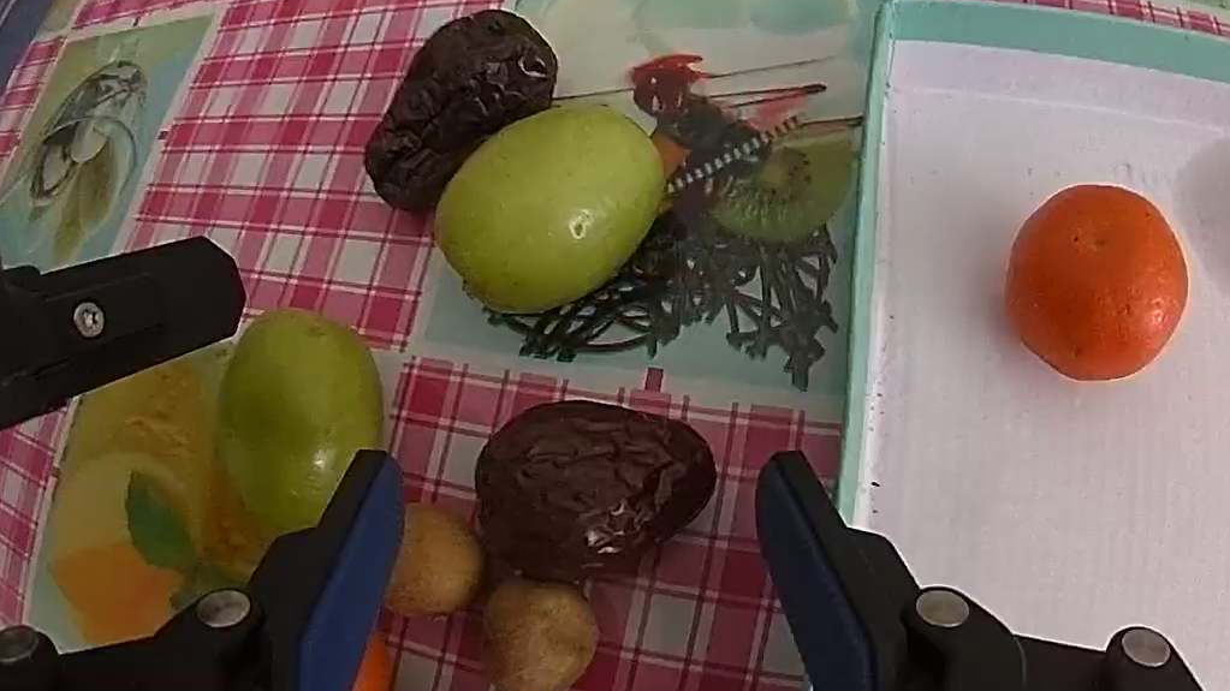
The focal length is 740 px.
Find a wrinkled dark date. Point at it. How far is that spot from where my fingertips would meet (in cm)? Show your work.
Where the fingertips would meet: at (580, 480), depth ~ 12.9 cm
Wrinkled dark date: at (487, 71), depth ~ 16.6 cm
Ahead = object depth - fingertip depth = 16.6 - 12.9 = 3.7 cm
Right of the fingertips ~ -2.1 cm
Down from the fingertips ~ -8.4 cm
Total distance = sqrt(ahead**2 + right**2 + down**2) = sqrt(3.7**2 + (-2.1)**2 + (-8.4)**2) = 9.4 cm
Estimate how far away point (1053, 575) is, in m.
0.12
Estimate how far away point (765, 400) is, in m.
0.15
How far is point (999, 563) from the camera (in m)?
0.12
